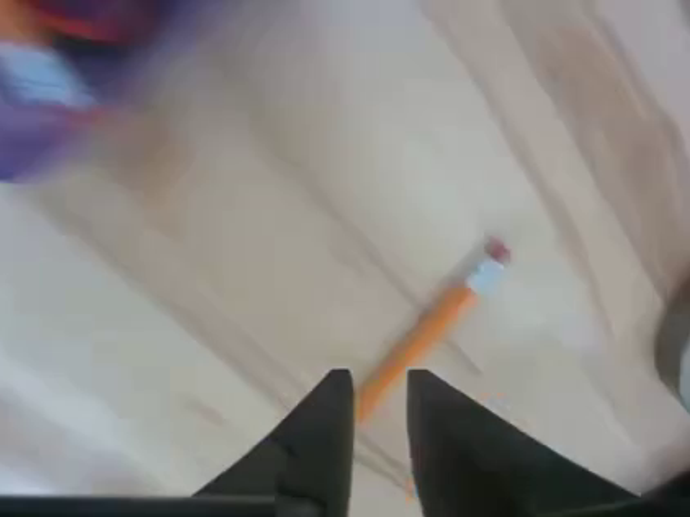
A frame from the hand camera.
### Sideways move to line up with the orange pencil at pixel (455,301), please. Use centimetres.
4 centimetres to the right

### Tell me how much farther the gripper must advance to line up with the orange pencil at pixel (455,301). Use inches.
4 inches

